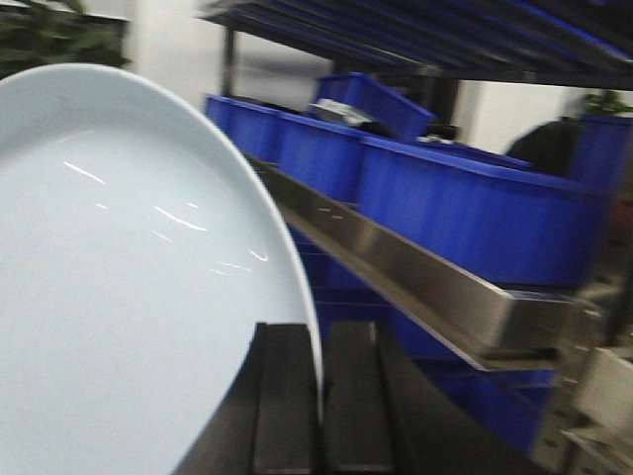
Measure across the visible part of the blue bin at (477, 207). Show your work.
Real span ~ 15.1 cm
Opposite edges: (464, 267), (487, 165)
Span in the image = sqrt((487 - 464)**2 + (267 - 165)**2) = 105 px
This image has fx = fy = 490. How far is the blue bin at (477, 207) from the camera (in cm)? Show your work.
Distance from the camera = focal length * real span / span in the image = 490 * 15.1 / 105 = 70.5 cm
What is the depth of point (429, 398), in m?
0.084
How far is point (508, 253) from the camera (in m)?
0.727
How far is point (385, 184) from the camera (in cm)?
89.4
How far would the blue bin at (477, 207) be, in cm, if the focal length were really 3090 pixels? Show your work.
Distance from the camera = focal length * real span / span in the image = 3090 * 15.1 / 105 = 444.4 cm
